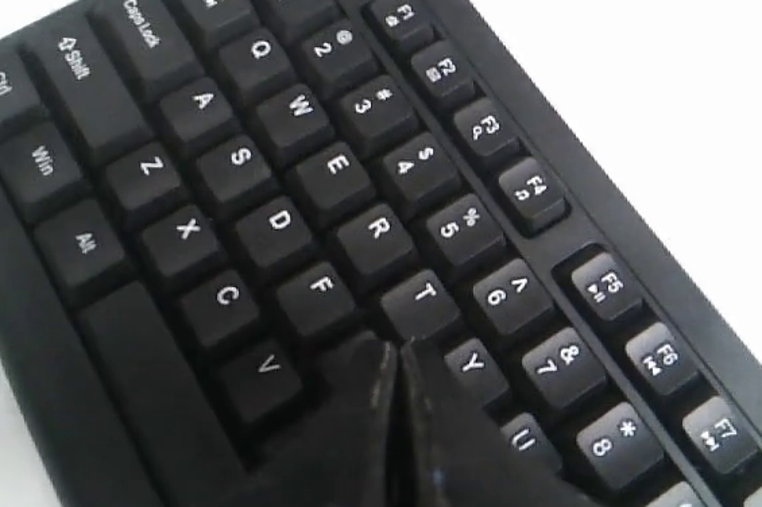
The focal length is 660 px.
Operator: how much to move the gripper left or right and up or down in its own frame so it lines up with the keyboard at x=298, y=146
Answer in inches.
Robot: It's 0.9 in left and 1.5 in up in the gripper's frame.
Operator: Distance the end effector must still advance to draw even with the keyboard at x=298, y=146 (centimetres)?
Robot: Approx. 5.7 cm.
